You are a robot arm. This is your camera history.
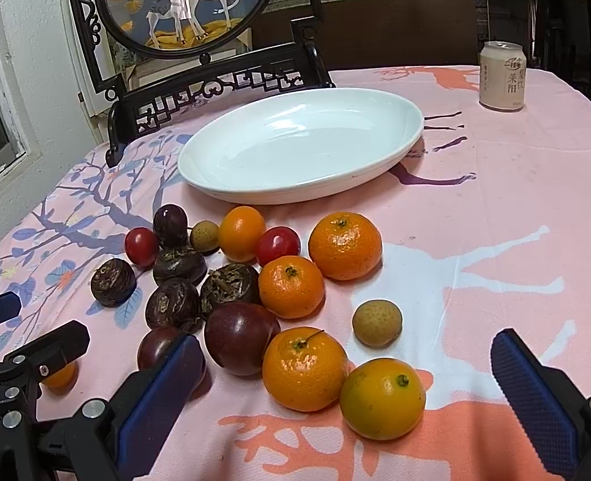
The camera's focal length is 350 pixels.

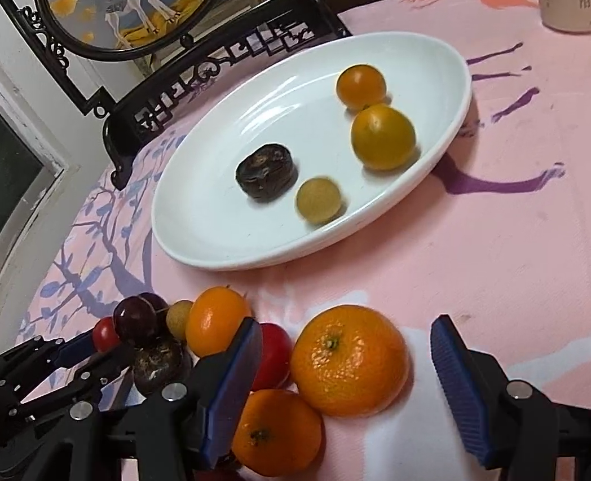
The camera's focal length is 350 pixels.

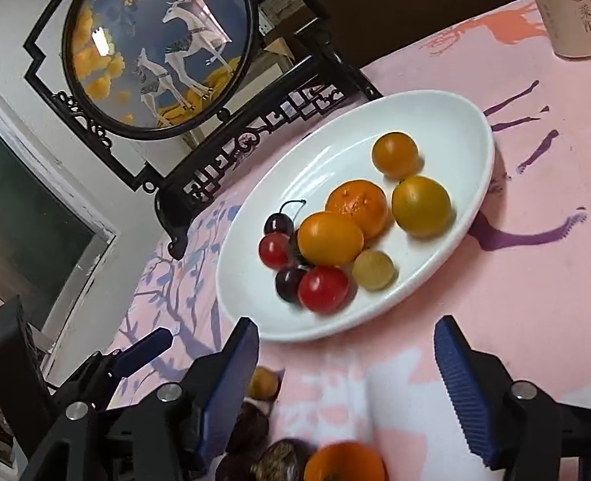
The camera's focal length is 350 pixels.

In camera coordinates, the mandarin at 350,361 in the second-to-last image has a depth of 11 cm.
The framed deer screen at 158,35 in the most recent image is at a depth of 40 cm.
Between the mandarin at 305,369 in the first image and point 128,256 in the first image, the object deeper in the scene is point 128,256 in the first image.
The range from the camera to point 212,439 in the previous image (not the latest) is 7 cm.
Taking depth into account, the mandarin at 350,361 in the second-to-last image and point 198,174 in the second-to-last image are 24 cm apart.
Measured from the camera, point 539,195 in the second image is 14 cm away.
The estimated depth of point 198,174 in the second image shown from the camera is 30 cm.
